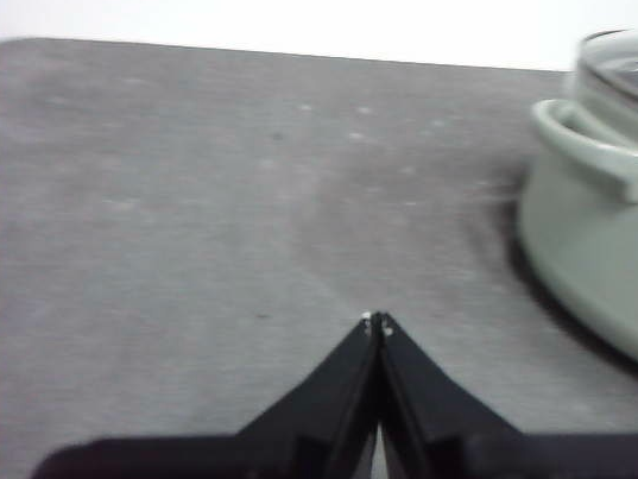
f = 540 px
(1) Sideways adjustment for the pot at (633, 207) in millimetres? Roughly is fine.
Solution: The left/right displacement of the pot relative to the tool tip is 122 millimeters to the right.
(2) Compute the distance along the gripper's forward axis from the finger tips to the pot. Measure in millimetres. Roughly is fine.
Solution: Moving straight along its axis, the tool tip reaches the level of the pot after 130 millimeters.
